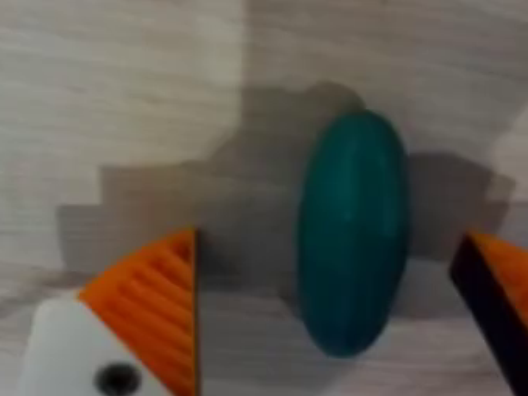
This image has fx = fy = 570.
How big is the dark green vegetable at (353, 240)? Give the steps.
Actual span ≈ 7.7 cm
Edge pixels: (353, 113), (353, 354)
Apparent span = 354 - 113 = 241 px
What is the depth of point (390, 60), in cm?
16.6
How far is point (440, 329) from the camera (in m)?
0.215
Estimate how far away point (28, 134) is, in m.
0.172
